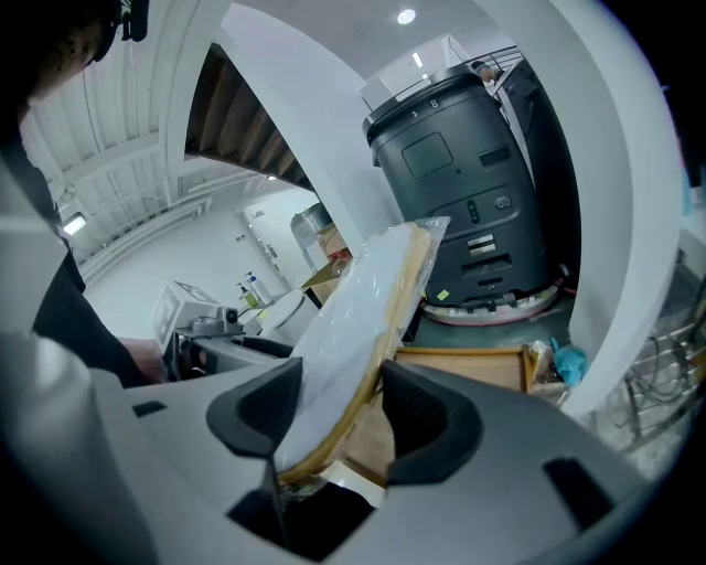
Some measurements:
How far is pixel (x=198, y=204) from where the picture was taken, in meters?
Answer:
2.083
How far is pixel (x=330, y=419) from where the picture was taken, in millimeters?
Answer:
87
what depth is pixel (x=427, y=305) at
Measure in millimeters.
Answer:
869
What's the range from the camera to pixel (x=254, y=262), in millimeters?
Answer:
2958
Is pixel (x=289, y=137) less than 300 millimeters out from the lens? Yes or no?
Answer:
No
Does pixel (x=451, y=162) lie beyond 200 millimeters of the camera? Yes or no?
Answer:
Yes
